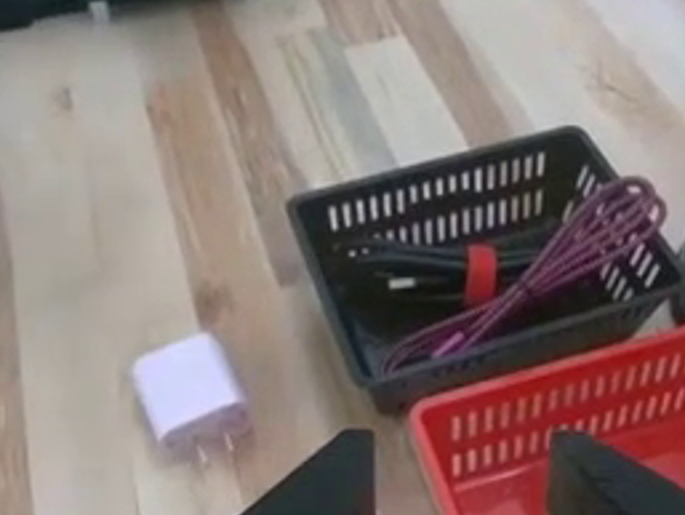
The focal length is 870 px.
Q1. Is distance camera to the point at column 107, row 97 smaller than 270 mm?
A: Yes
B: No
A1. B

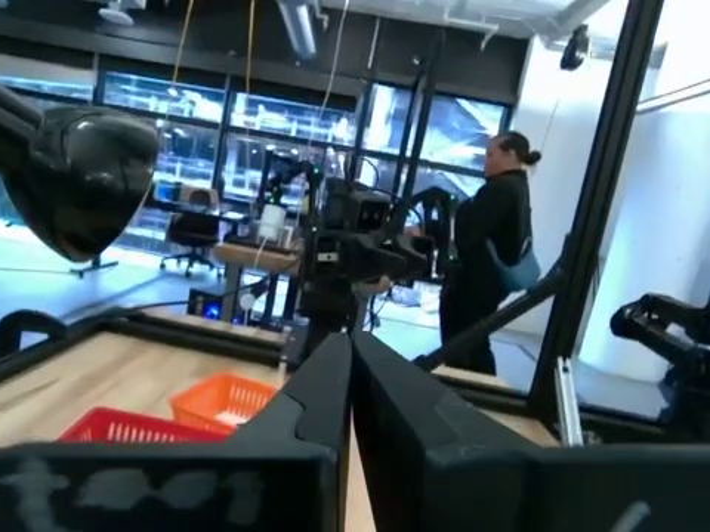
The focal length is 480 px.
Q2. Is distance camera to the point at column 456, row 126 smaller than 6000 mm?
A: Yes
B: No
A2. A

